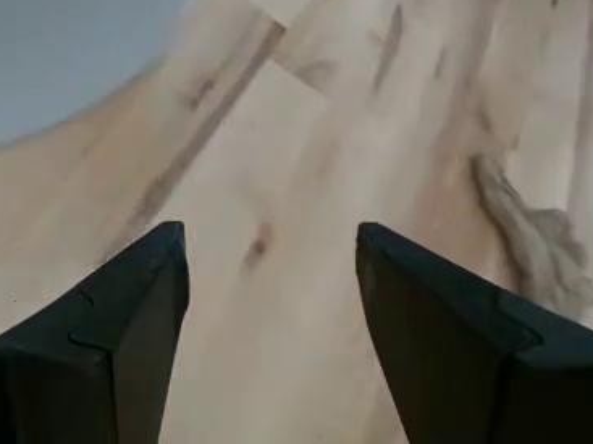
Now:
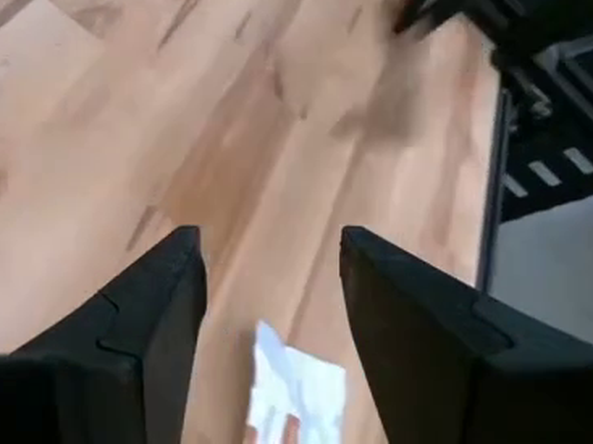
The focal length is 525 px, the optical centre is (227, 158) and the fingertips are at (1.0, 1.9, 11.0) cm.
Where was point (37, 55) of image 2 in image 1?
[275, 116]
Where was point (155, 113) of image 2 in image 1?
[382, 159]
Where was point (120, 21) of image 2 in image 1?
[335, 74]
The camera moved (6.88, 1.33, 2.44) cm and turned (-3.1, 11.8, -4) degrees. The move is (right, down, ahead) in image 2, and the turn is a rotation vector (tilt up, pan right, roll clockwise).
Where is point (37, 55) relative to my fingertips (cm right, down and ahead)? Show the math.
Match in image 1: (275, 116)
Lens distortion: small
Without the rotation = (275, 116) rotated by (3.1, -11.8, 4) degrees = (170, 87)
Disparity in x = 170 - 37 = 133 px
Pixels from centre = 170 - 227 = -57 px
Depth = (focal length * move right - pixels from centre * move ahead) / disparity = (525 * 6.88 - (-57) * 2.44) / 133 = (3612 - (-139.08)) / 133 = 3751.08 / 133 = 28.2 cm
Right of the camera = (x - centre x) * depth / focal length = (37 - 227) * 28.2 / 525 = -10.2 cm
Down from the camera = (y - centre y) * depth / focal length = (55 - 158) * 28.2 / 525 = -5.5 cm
Offset = (right, down, depth) - fingertips = (-10.2, -5.5, 28.2) - (1.0, 1.9, 11.0) = (-11.2, -7.4, 17.2) cm
Is that point where the fingertips would close? no
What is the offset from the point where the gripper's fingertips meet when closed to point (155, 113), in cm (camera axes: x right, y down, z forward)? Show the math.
Match in image 1: (382, 159)
Lens distortion: small
Without the rotation = (382, 159) rotated by (3.1, -11.8, 4) degrees = (270, 138)
Disparity in x = 270 - 155 = 115 px
Pixels from centre = 270 - 227 = 43 px
Depth = (focal length * move right - pixels from centre * move ahead) / disparity = (525 * 6.88 - 43 * 2.44) / 115 = (3612 - 104.92) / 115 = 3507.08 / 115 = 30.5 cm
Right of the camera = (x - centre x) * depth / focal length = (155 - 227) * 30.5 / 525 = -4.2 cm
Down from the camera = (y - centre y) * depth / focal length = (113 - 158) * 30.5 / 525 = -2.6 cm
Offset = (right, down, depth) - fingertips = (-4.2, -2.6, 30.5) - (1.0, 1.9, 11.0) = (-5.2, -4.5, 19.5) cm
Is that point where the fingertips would close? no
